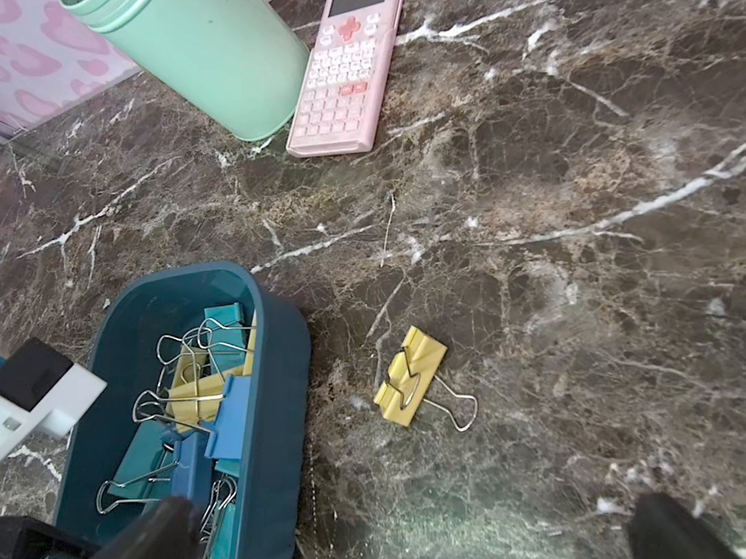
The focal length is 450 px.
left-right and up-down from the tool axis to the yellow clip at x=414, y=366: 0.002 m right; 0.079 m down.
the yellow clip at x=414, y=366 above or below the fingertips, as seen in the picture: Above.
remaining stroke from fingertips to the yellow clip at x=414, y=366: 0.149 m.
